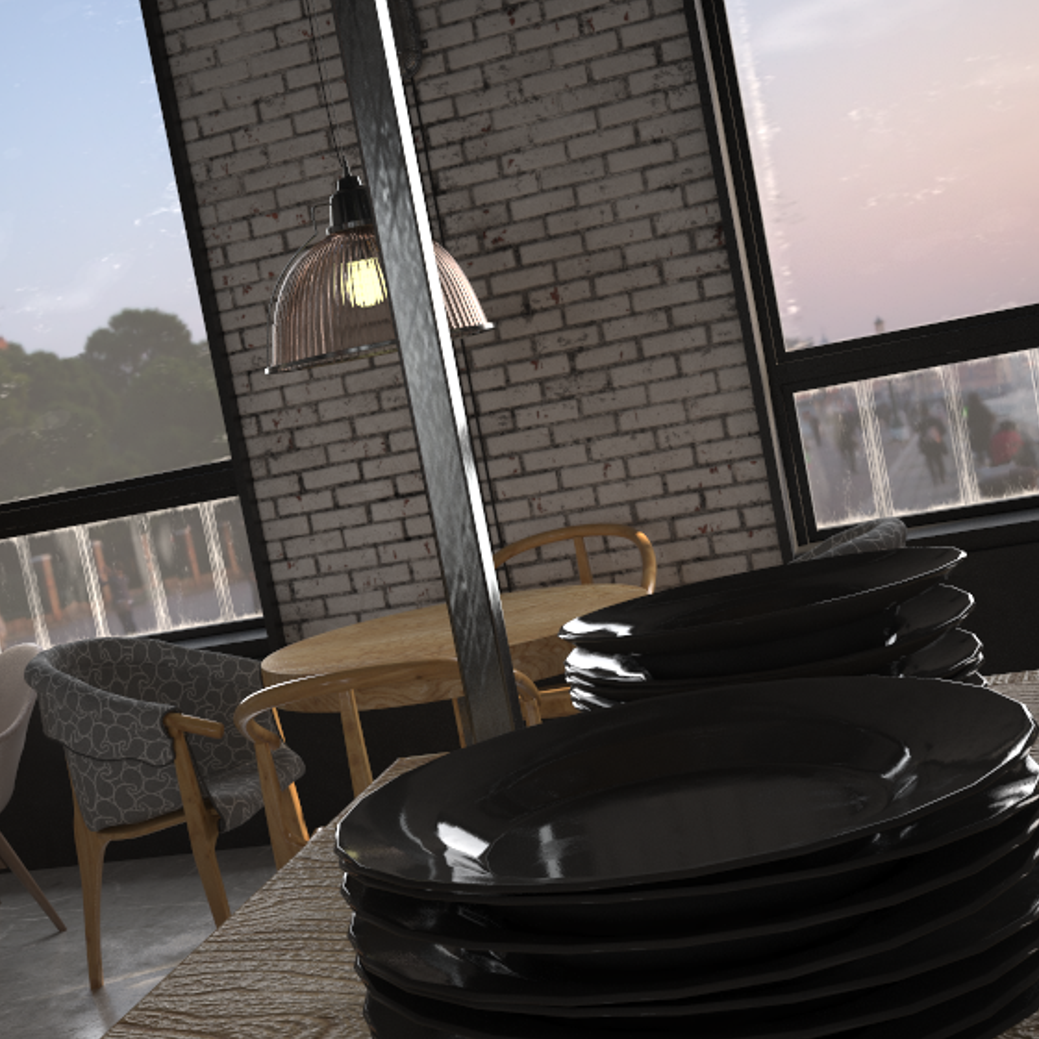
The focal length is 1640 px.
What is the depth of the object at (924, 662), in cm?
106.2
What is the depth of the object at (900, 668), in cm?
106.3
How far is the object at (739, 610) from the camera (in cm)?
105.8
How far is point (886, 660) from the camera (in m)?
1.02
